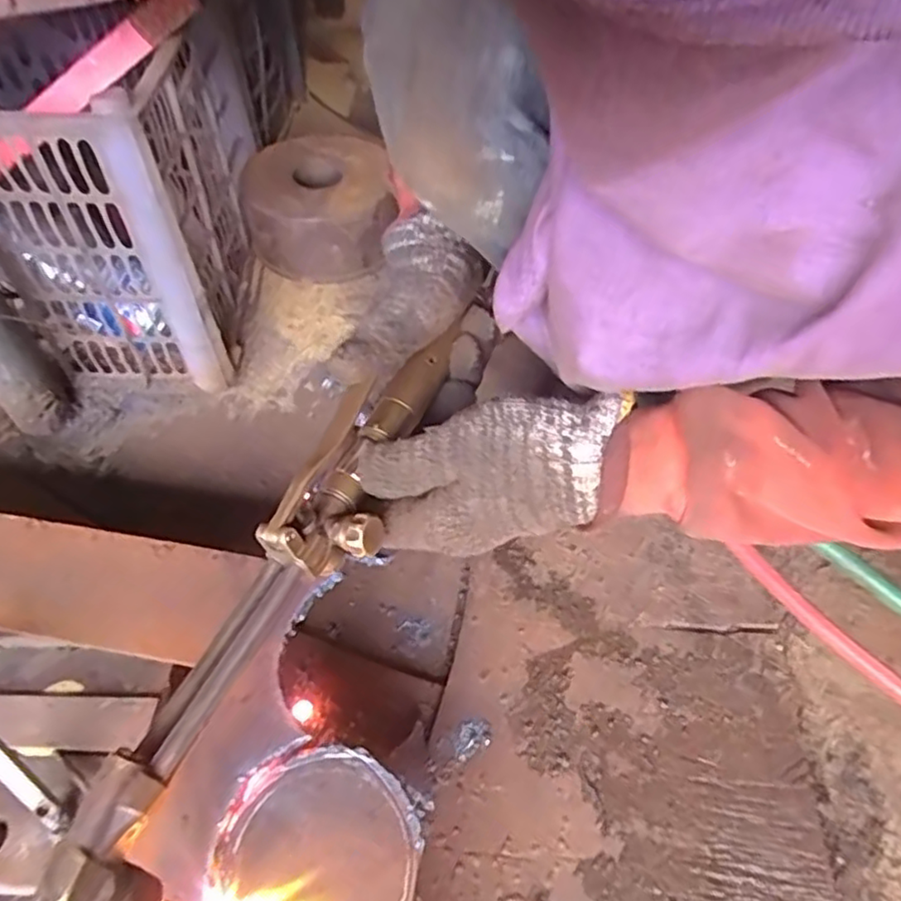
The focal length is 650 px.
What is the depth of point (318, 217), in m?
0.679
